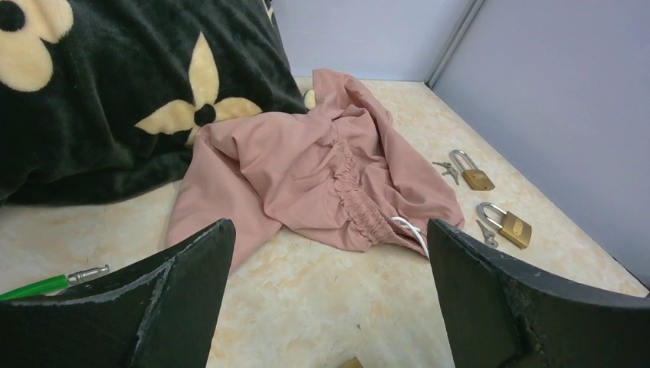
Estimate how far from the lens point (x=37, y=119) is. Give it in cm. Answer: I'd estimate 29.2 centimeters.
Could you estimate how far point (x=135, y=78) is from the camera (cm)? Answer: 34.2 centimeters from the camera.
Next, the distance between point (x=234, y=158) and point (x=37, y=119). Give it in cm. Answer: About 19.2 centimeters.
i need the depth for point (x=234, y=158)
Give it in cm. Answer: The depth is 42.1 centimeters.
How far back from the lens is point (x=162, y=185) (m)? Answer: Around 0.429 meters.
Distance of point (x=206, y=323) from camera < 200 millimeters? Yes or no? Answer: yes
